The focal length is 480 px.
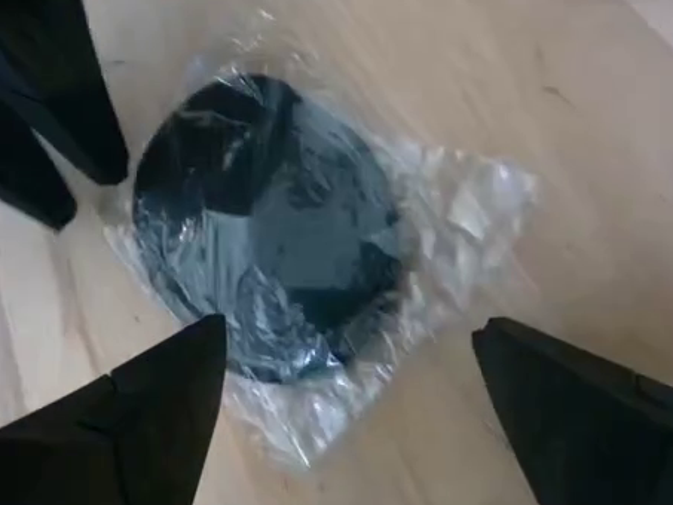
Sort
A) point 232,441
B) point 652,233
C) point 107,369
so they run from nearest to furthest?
1. point 652,233
2. point 232,441
3. point 107,369

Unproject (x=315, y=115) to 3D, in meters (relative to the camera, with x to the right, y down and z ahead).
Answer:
(-0.006, -0.037, 0.130)

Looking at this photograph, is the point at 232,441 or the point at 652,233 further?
the point at 232,441

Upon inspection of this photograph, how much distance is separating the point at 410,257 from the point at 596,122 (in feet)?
0.163

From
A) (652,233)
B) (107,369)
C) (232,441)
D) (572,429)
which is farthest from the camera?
(107,369)

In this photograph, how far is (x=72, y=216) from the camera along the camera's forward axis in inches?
7.09

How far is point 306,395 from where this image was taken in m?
0.132

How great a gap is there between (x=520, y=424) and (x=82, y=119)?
0.142 m

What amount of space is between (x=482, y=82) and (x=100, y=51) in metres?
0.153

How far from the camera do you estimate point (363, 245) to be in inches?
4.84

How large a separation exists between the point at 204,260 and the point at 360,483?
0.074 meters

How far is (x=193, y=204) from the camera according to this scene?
0.143 metres

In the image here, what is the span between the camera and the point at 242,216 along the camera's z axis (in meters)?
0.135

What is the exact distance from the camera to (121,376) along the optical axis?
0.073 metres

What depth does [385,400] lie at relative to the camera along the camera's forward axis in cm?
12.3

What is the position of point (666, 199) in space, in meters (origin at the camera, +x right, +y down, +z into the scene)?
(0.066, -0.011, 0.101)

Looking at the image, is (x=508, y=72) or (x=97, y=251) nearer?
(x=508, y=72)

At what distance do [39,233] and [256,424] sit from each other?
129mm

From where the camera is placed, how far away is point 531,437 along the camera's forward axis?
90 mm

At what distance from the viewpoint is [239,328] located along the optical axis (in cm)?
13.4

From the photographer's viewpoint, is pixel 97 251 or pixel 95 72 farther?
pixel 97 251

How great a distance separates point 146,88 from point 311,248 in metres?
0.099

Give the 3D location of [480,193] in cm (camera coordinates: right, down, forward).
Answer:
(3.4, -1.4, 11.7)
